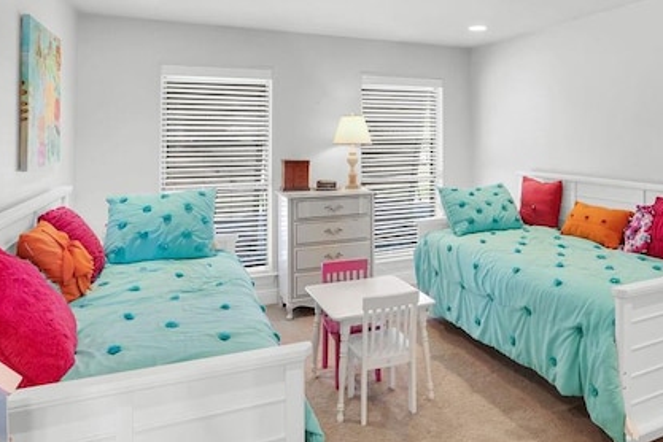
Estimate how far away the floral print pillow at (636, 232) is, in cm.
350.0
